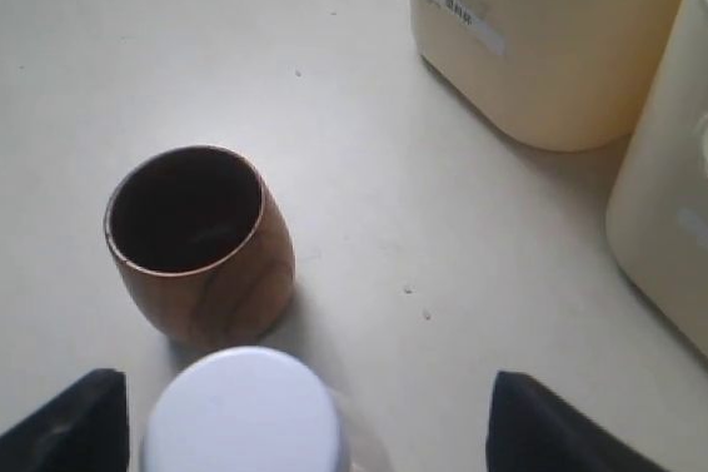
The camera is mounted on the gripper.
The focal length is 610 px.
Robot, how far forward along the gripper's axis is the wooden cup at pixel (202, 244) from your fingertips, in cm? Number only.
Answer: 17.6
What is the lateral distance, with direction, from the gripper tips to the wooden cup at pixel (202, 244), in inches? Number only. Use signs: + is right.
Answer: -2.0
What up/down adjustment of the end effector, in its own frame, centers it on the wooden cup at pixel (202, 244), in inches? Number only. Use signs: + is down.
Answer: 1.1
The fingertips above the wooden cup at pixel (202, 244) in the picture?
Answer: no
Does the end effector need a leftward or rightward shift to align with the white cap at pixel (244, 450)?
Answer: left
